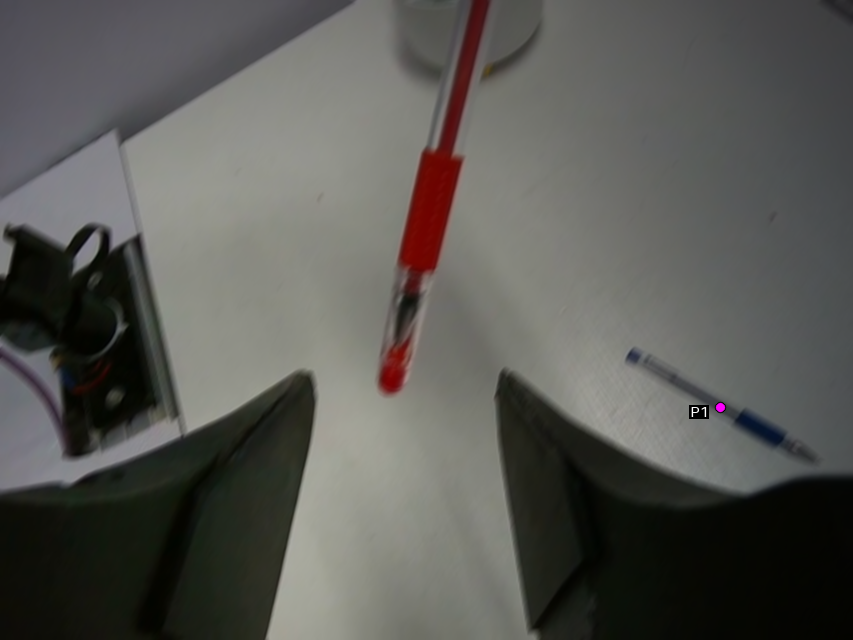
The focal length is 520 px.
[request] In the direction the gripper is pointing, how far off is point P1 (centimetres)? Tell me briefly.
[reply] It's 10.7 cm.
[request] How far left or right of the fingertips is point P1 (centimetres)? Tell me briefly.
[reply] Just about 21.2 cm to the right.
